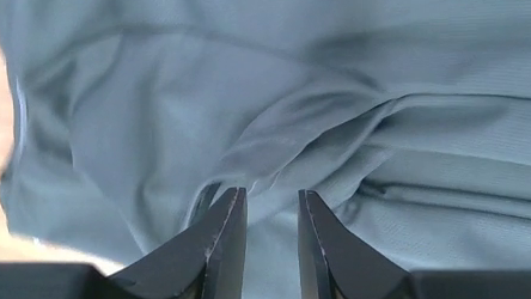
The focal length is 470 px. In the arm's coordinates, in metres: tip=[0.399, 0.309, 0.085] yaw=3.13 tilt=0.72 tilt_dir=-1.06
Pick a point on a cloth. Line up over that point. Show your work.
Cloth: pixel (413, 40)
Where the gripper would land: (315, 164)
Error right in the image ≈ 0.031 m
Error up in the image ≈ 0.049 m
Image right, in the arm's axes = (cos(yaw), sin(yaw)) = (cos(3.13), sin(3.13)) = (-1.000, 0.012)
Image up, in the arm's axes = (-sin(yaw), cos(yaw)) = (-0.012, -1.000)
Move = error right · image right + error up · image up = 0.031 · (-1.000, 0.012) + 0.049 · (-0.012, -1.000) = (-0.032, -0.049) m
New position = tip + move = (0.399, 0.309) + (-0.032, -0.049) = (0.367, 0.260) m
Distance to move = √((-0.032)² + (-0.049)²) = 0.059 m
Already lined up (within 0.02 m)? 0.059 ≥ 0.02, so no
